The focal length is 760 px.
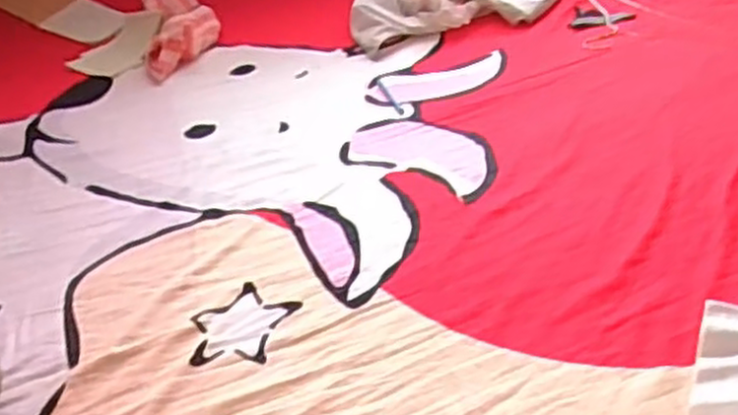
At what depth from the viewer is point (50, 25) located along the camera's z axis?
160.2 cm

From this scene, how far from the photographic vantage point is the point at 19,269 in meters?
0.986

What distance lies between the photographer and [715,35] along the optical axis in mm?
1198

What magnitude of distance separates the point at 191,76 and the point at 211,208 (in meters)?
0.418

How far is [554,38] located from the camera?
4.229 ft

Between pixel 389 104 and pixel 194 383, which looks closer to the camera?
pixel 194 383

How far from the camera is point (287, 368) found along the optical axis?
2.607ft

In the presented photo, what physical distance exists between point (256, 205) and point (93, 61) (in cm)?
62.8

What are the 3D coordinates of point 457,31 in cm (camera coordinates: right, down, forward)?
(16.2, -32.2, 136.8)

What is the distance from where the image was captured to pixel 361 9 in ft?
4.674

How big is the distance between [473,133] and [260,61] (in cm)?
49.2

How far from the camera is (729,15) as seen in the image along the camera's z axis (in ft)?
4.093

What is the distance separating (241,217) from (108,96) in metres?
0.495

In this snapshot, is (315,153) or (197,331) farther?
(315,153)

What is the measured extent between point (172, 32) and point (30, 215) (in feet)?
1.702

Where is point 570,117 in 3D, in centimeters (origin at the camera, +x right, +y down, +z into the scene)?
(29.1, -13.0, 107.6)

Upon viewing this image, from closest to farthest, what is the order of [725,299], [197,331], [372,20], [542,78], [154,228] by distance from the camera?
1. [725,299]
2. [197,331]
3. [154,228]
4. [542,78]
5. [372,20]

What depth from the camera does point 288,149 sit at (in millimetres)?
1134

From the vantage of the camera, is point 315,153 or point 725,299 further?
point 315,153

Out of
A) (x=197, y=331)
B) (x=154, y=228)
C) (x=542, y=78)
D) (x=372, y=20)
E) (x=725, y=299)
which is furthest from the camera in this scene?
(x=372, y=20)

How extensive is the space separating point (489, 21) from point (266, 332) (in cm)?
79.2

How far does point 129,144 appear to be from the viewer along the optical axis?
1.212 meters

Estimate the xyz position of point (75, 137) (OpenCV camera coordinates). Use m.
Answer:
(-0.471, -0.113, 1.252)
